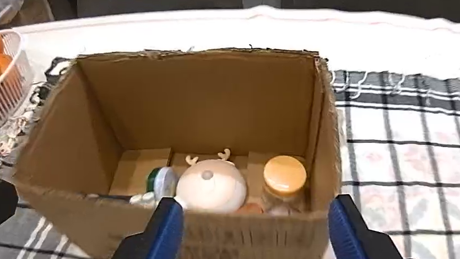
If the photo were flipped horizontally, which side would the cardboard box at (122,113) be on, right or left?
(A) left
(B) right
B
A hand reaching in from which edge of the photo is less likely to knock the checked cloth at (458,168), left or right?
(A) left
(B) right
A
